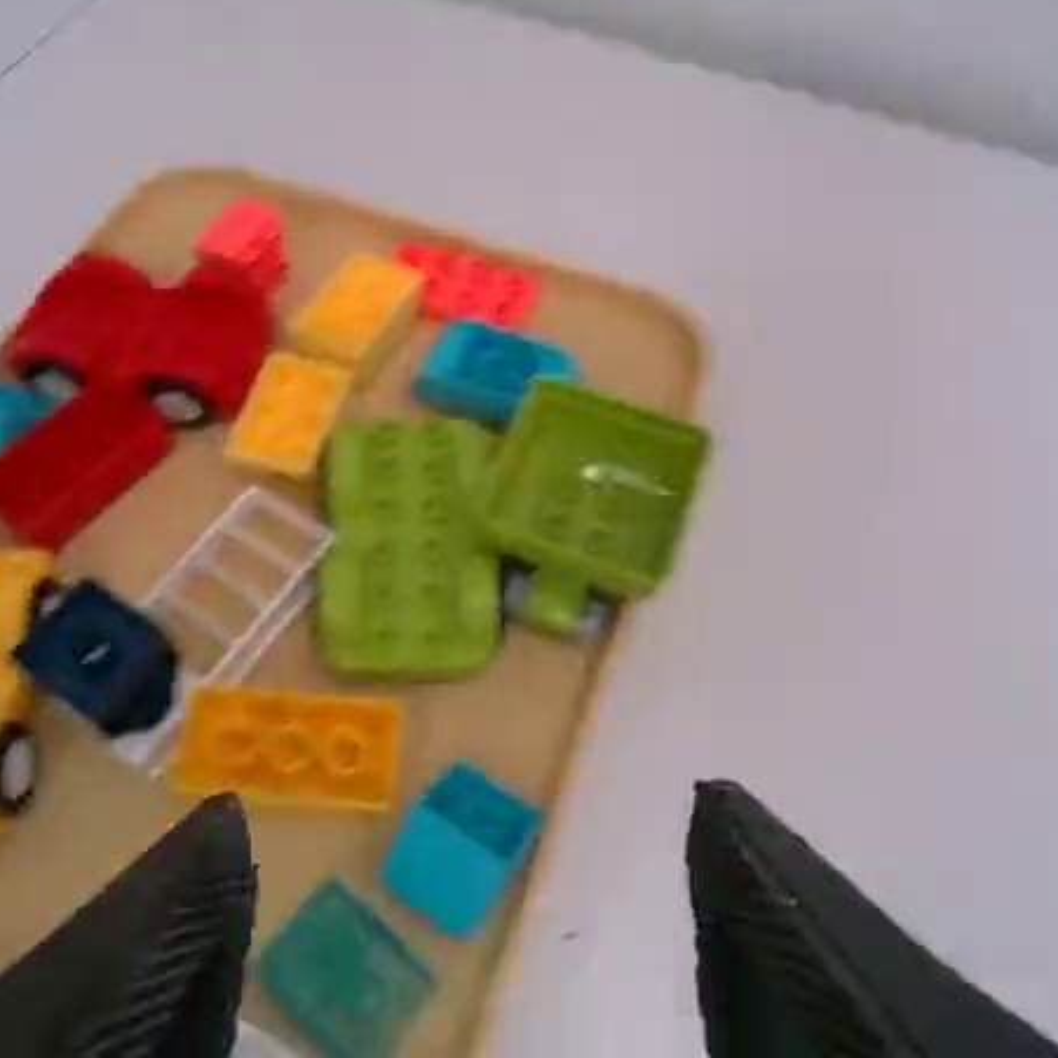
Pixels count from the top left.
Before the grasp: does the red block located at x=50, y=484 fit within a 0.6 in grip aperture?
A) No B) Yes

A

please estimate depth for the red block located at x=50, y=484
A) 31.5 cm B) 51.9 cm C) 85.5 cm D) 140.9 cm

A

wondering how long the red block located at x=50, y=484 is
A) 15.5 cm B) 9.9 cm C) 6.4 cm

C

